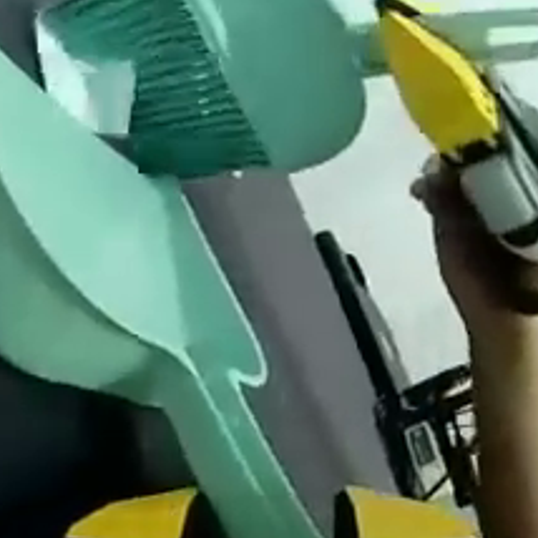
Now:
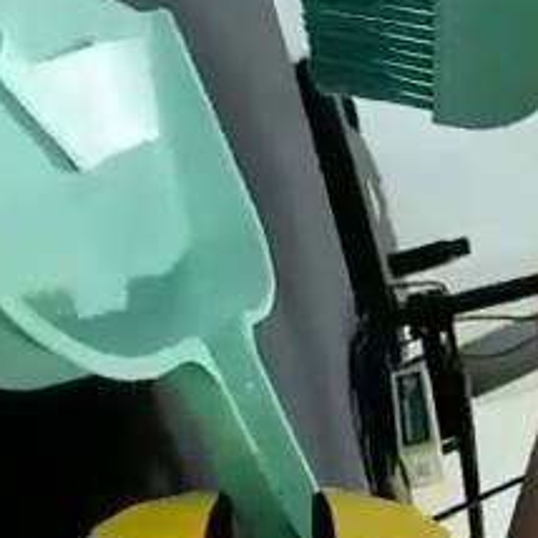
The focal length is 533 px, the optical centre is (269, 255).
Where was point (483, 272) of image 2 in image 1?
hidden
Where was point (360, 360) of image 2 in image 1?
[383, 421]
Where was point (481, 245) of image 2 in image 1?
hidden
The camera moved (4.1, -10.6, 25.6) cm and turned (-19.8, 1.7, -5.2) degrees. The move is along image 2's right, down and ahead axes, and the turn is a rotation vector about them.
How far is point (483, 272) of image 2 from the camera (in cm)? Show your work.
Same point in image 1: hidden, so can't triangulate
Depth by eye ~ 208.7 cm
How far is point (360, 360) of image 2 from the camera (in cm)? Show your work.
Same point in image 1: (383, 421)
Lens distortion: too large to triangulate
Depth by eye ~ 47.9 cm
